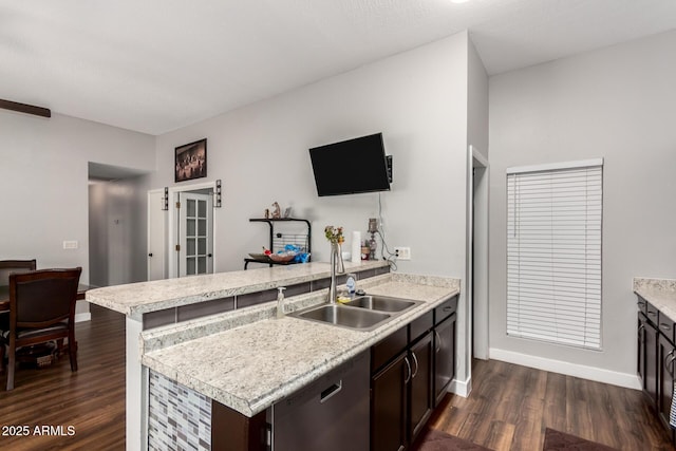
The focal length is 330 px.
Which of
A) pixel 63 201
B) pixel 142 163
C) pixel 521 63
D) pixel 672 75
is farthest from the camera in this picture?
pixel 142 163

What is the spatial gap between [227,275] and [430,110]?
6.89 feet

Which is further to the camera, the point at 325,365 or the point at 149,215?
the point at 149,215

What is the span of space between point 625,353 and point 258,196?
3.96m

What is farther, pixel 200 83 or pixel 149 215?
pixel 149 215

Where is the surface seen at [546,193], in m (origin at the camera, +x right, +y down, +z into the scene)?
(1.98, -0.30, 3.14)

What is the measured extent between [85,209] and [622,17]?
6328 mm

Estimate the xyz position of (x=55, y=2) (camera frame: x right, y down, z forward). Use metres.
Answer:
(-1.96, -1.54, 2.29)

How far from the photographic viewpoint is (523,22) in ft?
8.32

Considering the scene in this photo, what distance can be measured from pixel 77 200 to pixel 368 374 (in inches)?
201

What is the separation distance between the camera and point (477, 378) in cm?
294

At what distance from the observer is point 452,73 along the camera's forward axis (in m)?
2.71

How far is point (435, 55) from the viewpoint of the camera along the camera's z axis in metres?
2.80

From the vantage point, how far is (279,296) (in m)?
1.74

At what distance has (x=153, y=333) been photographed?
1.29 m

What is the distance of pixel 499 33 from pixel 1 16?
380 centimetres

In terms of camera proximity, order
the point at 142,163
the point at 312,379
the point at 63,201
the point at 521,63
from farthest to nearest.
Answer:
the point at 142,163
the point at 63,201
the point at 521,63
the point at 312,379

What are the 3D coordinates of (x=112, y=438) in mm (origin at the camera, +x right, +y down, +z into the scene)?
(-1427, 1350, 2088)

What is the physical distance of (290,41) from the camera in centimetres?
282

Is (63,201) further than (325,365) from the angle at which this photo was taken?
Yes

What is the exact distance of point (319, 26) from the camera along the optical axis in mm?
2609

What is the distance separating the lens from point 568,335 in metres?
3.01

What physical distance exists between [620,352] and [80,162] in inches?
263
